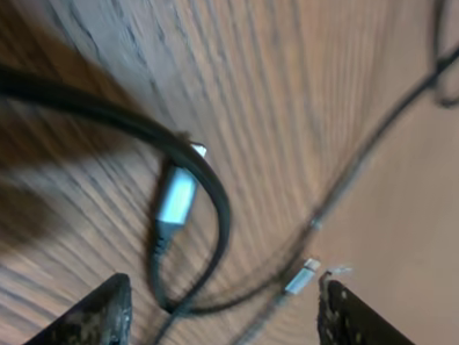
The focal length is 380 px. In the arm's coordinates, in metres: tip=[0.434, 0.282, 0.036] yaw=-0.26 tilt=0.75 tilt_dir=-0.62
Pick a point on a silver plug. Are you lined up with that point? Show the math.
Silver plug: at (174, 199)
Going straight down, the gripper lands at: (142, 203)
Error right in the picture ≈ 0.009 m
Error up in the picture ≈ -0.001 m
Picture right, in the arm's axes = (cos(yaw), sin(yaw)) = (cos(-0.26), sin(-0.26)) = (0.966, -0.257)
Picture up, in the arm's axes = (-sin(yaw), cos(yaw)) = (0.257, 0.966)
Move = error right × picture right + error up × picture up = 0.009 × (0.966, -0.257) + (-0.001) × (0.257, 0.966) = (0.008, -0.003) m
Target = tip + move = (0.434, 0.282) + (0.008, -0.003) = (0.442, 0.279) m
Length of the move = √(0.008² + (-0.003)²) = 0.009 m
Lined up (within 0.02 m)? 0.009 < 0.02, so yes
